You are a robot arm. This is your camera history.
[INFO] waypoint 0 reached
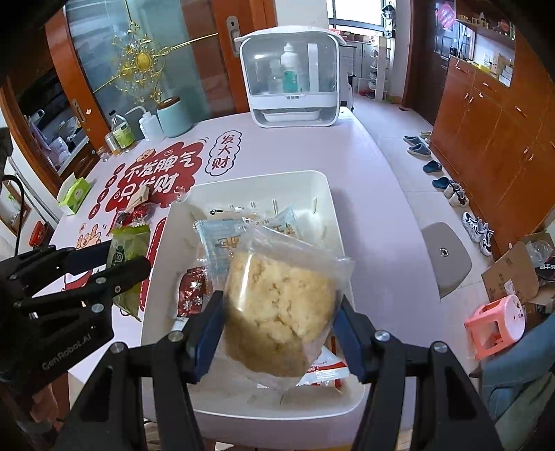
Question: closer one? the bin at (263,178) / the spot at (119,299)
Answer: The spot at (119,299) is nearer.

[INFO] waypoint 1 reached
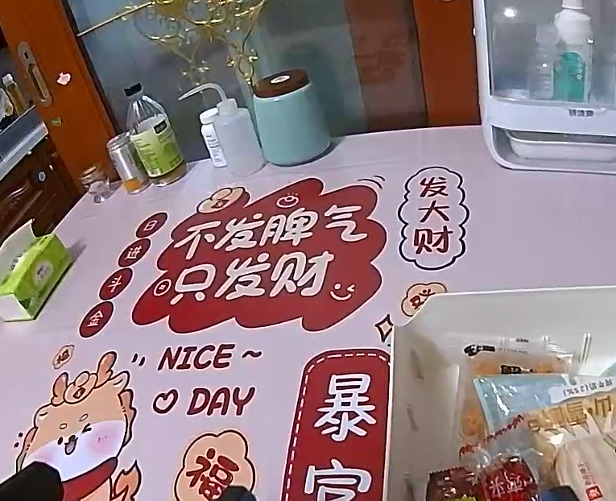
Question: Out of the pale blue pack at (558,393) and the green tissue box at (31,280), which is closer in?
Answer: The pale blue pack is nearer the lens.

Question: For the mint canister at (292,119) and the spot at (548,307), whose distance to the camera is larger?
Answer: It would be the mint canister at (292,119).

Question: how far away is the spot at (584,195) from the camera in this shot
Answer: 56.0 cm, roughly.

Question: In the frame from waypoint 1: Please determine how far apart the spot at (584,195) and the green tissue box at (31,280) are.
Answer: roughly 80.2 cm

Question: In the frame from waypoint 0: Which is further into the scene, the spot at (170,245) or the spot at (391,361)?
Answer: The spot at (170,245) is more distant.

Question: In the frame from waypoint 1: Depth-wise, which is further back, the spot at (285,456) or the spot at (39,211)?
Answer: I'd go with the spot at (39,211).

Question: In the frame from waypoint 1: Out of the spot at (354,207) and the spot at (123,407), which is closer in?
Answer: It's the spot at (123,407).

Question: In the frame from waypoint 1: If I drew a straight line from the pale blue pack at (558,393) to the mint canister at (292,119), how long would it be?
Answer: ~57.8 cm

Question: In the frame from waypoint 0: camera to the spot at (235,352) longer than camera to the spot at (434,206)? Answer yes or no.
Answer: No

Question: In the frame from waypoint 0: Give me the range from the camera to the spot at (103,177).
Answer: The camera is 58.8 cm from the spot at (103,177).

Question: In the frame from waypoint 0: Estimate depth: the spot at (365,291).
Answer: Looks like 28.5 cm.

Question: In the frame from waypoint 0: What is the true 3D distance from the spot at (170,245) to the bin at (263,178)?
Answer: Around 17.3 cm.

